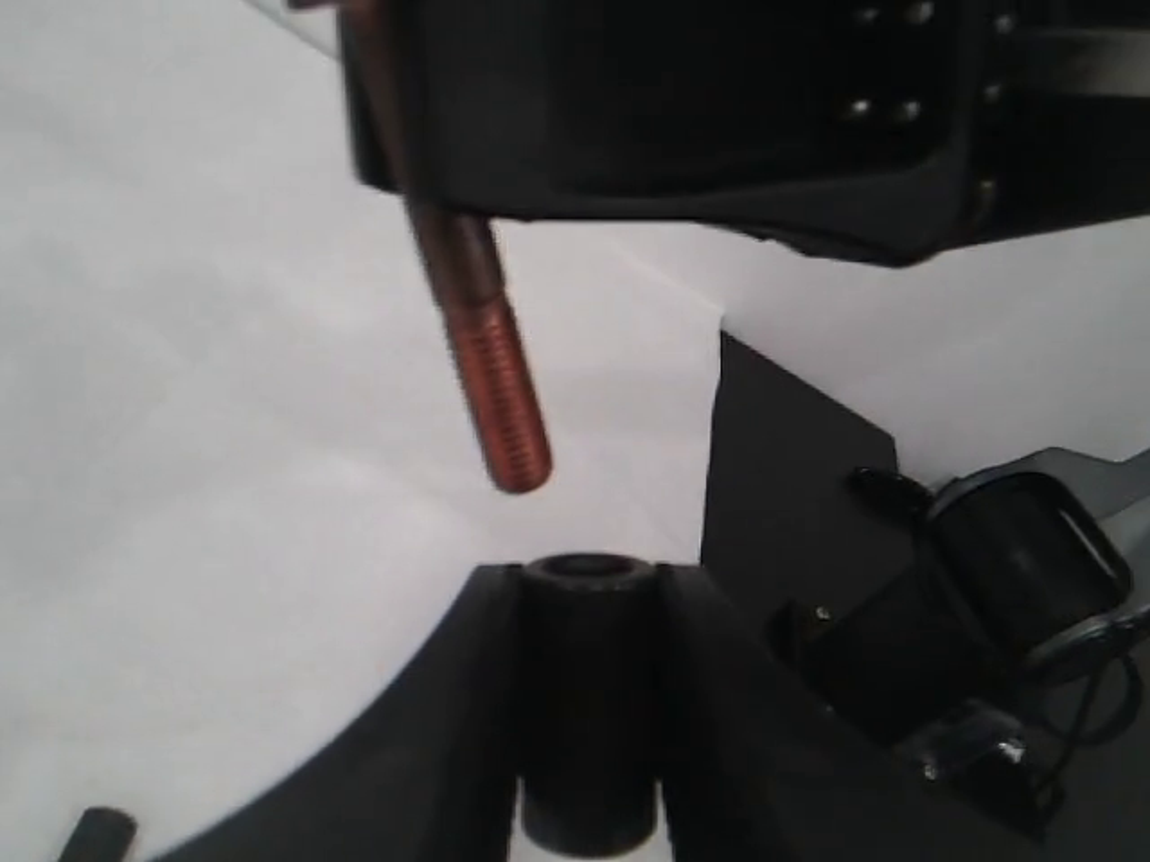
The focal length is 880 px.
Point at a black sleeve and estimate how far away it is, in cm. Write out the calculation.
Pixel: (586, 717)
Edges: (524, 705), (659, 706)
Apparent size = sqrt((659 - 524)^2 + (706 - 705)^2) = 135 px
True size ≈ 1.6 cm
Distance = focal length * true size / apparent size = 880 * 1.6 / 135 = 10.4 cm
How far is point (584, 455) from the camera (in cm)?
54.0
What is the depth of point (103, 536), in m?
0.35
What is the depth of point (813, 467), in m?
0.67
